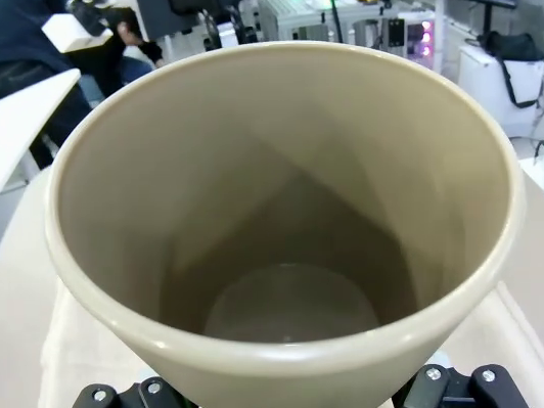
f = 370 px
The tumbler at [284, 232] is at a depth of 14.4 centimeters.
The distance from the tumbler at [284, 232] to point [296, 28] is 175.9 centimeters.
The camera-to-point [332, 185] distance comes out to 12.9 centimeters.
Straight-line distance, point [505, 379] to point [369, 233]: 6.9 centimeters.
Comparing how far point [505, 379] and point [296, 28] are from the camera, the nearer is point [505, 379].
